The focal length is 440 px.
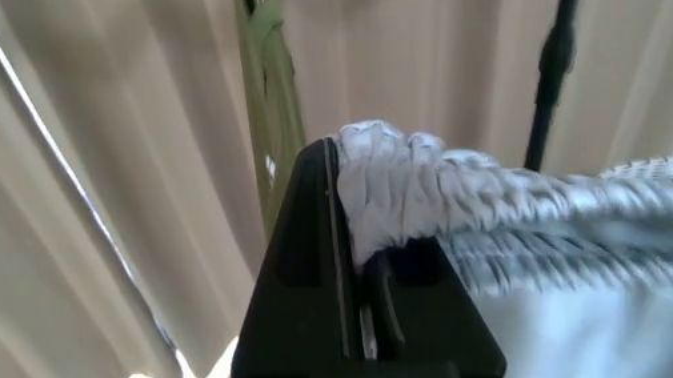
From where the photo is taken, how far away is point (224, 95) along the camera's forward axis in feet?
1.934

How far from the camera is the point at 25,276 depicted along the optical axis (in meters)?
0.662

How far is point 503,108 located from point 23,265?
852mm

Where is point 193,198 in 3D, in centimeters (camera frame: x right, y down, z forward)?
(-23.1, 1.6, 68.4)

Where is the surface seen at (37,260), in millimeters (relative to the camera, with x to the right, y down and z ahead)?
(-478, 115, 655)

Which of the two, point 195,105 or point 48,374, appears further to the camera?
point 48,374

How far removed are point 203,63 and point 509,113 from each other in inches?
21.55

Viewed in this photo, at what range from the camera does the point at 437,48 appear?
0.661 meters

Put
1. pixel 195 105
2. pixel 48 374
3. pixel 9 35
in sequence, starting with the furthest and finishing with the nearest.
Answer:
pixel 48 374 > pixel 195 105 > pixel 9 35

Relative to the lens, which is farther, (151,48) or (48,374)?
(48,374)

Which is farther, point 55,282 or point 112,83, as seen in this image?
point 55,282

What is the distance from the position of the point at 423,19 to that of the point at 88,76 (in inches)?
18.26

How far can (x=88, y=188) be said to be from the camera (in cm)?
59.2

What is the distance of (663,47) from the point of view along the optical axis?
81.3 centimetres

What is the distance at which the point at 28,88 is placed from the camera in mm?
488

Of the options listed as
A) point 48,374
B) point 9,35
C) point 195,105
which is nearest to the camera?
point 9,35

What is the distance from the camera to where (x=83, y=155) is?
0.563 meters

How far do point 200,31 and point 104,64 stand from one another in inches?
5.03

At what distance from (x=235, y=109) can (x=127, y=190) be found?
0.685 ft

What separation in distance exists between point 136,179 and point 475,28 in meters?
0.565

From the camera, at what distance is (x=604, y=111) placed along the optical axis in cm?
86.8

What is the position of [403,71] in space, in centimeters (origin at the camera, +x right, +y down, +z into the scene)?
(10.3, -18.3, 66.5)

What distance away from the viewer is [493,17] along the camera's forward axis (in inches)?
25.94
